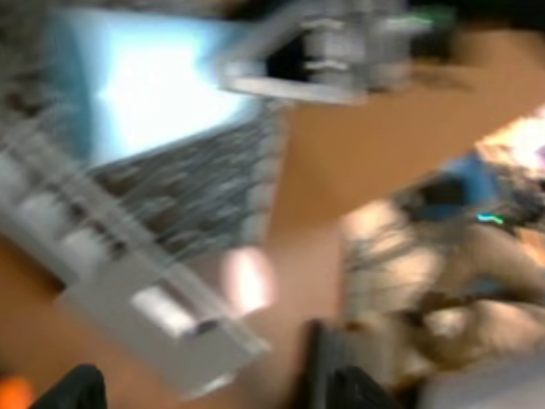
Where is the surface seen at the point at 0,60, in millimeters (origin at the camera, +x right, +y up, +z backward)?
(-249, 132, -482)

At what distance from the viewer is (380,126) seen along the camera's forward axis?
0.951m

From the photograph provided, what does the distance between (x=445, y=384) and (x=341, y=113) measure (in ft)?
1.767

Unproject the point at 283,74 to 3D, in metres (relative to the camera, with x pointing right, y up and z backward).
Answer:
(0.005, 0.069, -0.293)

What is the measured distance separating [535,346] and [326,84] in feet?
1.036

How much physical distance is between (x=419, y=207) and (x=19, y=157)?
2.813m

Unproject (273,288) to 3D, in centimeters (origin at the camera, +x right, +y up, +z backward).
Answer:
(-0.1, -10.5, -69.5)

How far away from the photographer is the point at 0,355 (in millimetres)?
374

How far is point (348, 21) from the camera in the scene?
286 millimetres

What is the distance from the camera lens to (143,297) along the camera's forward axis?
1.411 ft

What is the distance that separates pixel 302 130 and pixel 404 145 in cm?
17.5

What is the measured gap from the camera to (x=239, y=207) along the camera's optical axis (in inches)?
25.19

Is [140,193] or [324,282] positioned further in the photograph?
[324,282]

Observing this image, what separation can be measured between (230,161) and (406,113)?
381 mm

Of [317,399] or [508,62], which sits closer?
[317,399]

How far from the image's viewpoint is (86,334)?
0.441 meters

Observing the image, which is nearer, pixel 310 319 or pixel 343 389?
pixel 343 389

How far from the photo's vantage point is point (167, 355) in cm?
46.7

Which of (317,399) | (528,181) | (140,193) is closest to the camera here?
(140,193)

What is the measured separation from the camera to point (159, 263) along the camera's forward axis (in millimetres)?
410

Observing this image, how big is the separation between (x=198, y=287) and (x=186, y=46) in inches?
8.30

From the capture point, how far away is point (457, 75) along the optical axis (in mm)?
886

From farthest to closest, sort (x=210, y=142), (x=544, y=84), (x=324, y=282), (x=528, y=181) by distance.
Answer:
(x=528, y=181), (x=544, y=84), (x=324, y=282), (x=210, y=142)
